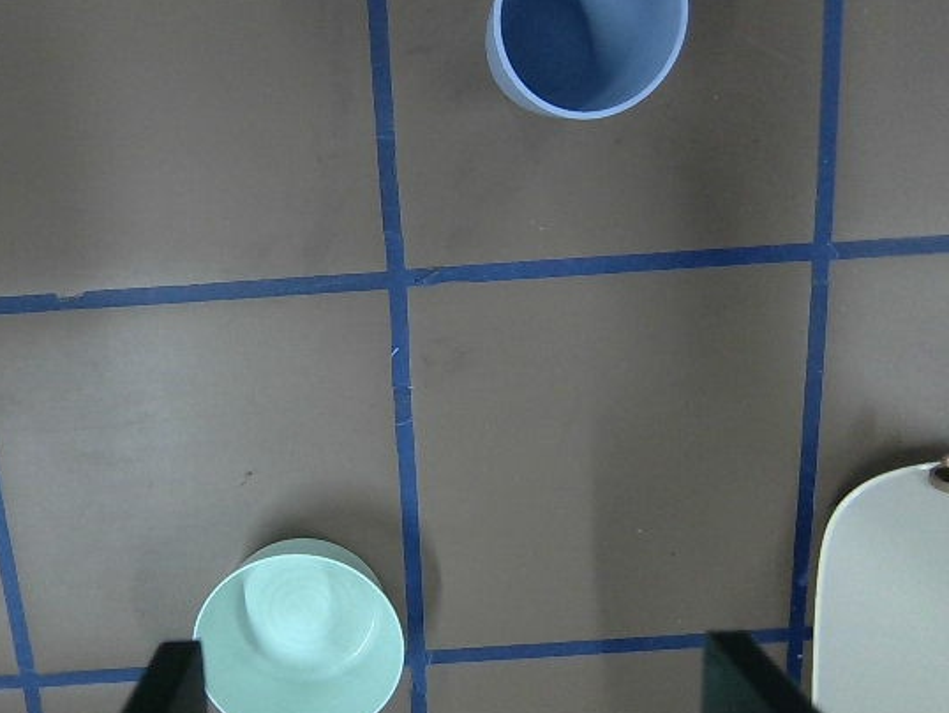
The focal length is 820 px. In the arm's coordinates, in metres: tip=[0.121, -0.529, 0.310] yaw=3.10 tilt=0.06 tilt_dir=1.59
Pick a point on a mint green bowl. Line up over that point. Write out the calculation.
Mint green bowl: at (300, 636)
Spot straight below the gripper: (408, 367)
Error right in the picture ≈ -0.068 m
Error up in the picture ≈ -0.168 m
Picture right, in the arm's axes = (cos(yaw), sin(yaw)) = (cos(3.10), sin(3.10)) = (-0.999, 0.042)
Picture up, in the arm's axes = (-sin(yaw), cos(yaw)) = (-0.042, -0.999)
Move = error right · picture right + error up · picture up = -0.068 · (-0.999, 0.042) + (-0.168) · (-0.042, -0.999) = (0.075, 0.165) m
Goal = tip + move = (0.121, -0.529) + (0.075, 0.165) = (0.196, -0.364) m
Distance to move = √(0.075² + 0.165²) = 0.181 m
Lined up before moving (within 0.02 m)? 0.181 ≥ 0.02, so no
